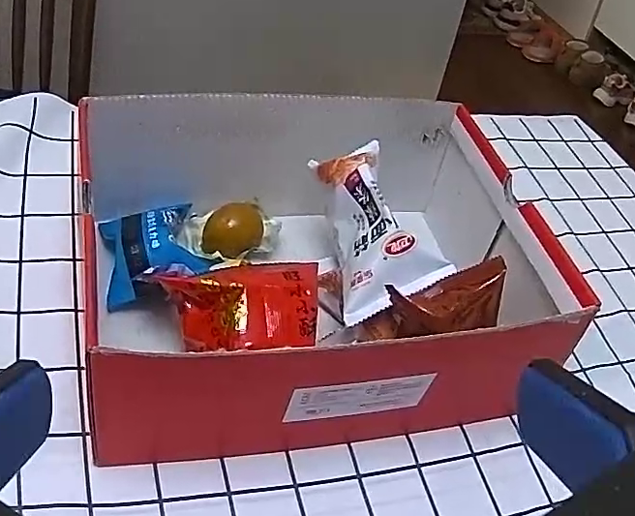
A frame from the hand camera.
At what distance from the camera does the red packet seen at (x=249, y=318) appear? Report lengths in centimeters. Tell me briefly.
The red packet seen at (x=249, y=318) sits 39.5 centimeters from the camera.
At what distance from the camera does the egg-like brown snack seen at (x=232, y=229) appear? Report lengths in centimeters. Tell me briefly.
The egg-like brown snack seen at (x=232, y=229) sits 49.5 centimeters from the camera.
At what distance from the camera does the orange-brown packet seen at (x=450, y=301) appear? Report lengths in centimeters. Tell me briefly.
The orange-brown packet seen at (x=450, y=301) sits 41.2 centimeters from the camera.
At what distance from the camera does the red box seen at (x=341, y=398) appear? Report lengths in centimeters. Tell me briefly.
The red box seen at (x=341, y=398) sits 37.0 centimeters from the camera.
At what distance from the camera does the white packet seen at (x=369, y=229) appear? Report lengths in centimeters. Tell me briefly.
The white packet seen at (x=369, y=229) sits 45.1 centimeters from the camera.
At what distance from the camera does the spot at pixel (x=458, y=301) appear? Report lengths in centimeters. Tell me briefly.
The spot at pixel (x=458, y=301) sits 41.2 centimeters from the camera.
